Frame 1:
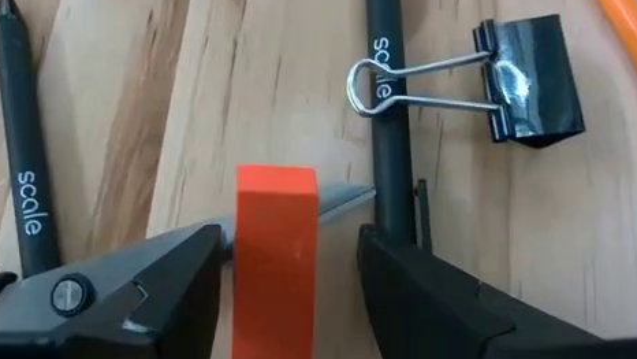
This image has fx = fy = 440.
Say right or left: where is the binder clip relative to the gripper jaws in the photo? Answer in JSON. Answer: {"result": "right"}
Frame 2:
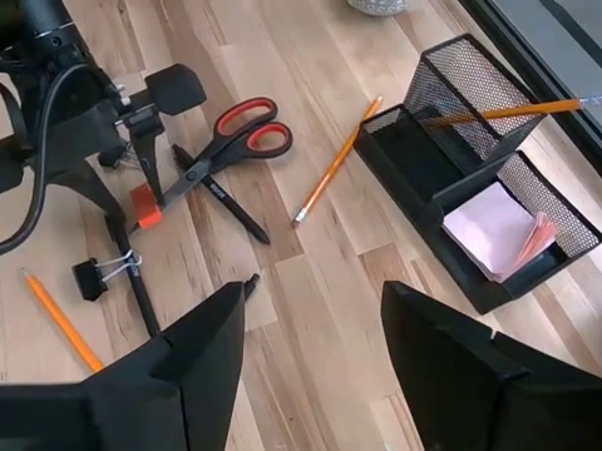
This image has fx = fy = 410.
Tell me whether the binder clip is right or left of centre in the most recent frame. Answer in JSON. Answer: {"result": "left"}
